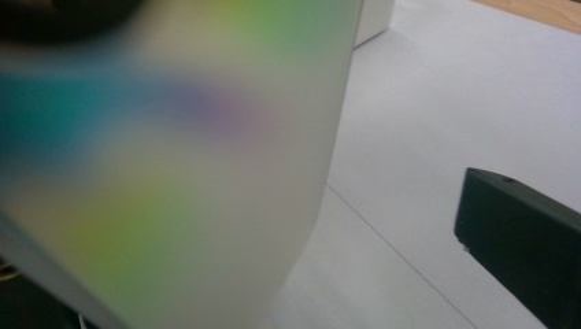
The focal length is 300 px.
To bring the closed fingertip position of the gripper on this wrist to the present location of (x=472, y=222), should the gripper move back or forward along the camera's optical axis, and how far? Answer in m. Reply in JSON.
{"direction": "back", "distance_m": 0.026}

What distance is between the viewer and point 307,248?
212 mm

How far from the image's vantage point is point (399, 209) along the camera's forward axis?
219 millimetres

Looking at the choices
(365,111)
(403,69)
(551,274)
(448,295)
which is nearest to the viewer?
(551,274)

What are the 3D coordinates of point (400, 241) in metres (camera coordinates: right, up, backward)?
(0.076, -0.054, -0.205)

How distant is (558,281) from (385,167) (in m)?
0.180

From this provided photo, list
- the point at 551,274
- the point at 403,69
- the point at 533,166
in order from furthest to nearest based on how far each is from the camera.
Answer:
1. the point at 403,69
2. the point at 533,166
3. the point at 551,274

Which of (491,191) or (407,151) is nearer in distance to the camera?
(491,191)

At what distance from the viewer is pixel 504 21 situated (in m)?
0.326

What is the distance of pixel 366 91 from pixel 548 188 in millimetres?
164

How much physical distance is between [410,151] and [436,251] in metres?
0.085

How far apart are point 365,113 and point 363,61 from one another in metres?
0.078

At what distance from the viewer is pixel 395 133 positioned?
259 mm

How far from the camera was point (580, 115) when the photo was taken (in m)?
0.242

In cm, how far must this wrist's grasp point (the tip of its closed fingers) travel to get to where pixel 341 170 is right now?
13.7

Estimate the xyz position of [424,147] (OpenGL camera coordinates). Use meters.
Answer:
(0.112, 0.014, -0.247)

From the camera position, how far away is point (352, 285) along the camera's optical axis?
0.634 ft

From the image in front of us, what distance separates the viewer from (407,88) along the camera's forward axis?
288 millimetres

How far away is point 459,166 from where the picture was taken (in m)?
0.232

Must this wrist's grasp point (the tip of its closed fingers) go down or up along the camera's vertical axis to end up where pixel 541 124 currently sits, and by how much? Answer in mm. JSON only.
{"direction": "up", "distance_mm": 40}

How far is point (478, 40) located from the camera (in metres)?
0.314

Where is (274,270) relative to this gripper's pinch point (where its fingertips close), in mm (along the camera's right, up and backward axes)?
(-19, -67, -94)

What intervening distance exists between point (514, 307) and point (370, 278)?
0.270ft

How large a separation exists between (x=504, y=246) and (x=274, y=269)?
0.156m

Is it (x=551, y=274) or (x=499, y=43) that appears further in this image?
(x=499, y=43)

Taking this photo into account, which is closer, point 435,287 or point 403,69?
point 435,287

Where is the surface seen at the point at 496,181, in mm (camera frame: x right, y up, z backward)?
(55, -5, -79)
